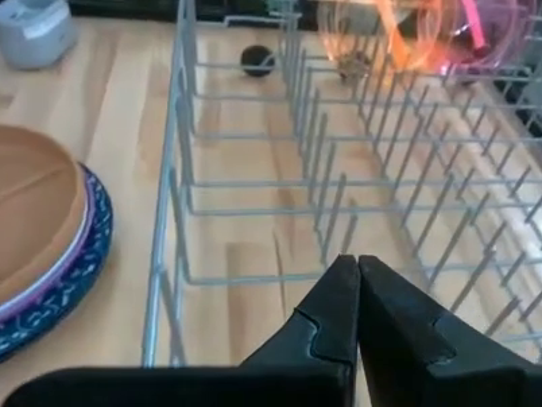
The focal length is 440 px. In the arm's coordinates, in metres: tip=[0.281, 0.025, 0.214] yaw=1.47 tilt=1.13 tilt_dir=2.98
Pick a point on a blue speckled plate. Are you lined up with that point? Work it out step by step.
Blue speckled plate: pixel (86, 251)
Where the gripper would land if lowered straight down: below the image
Offset right in the image ≈ -0.162 m
Offset up in the image ≈ 0.133 m
Image right, in the arm's axes = (cos(yaw), sin(yaw)) = (cos(1.47), sin(1.47)) = (0.101, 0.995)
Image up, in the arm's axes = (-sin(yaw), cos(yaw)) = (-0.995, 0.101)
Move = offset right × image right + offset up × image up = -0.162 × (0.101, 0.995) + 0.133 × (-0.995, 0.101) = (-0.149, -0.148) m
Target = tip + move = (0.281, 0.025) + (-0.149, -0.148) = (0.132, -0.123) m
Length of the move = √((-0.149)² + (-0.148)²) = 0.210 m
Lined up (within 0.02 m)? 0.210 ≥ 0.02, so no
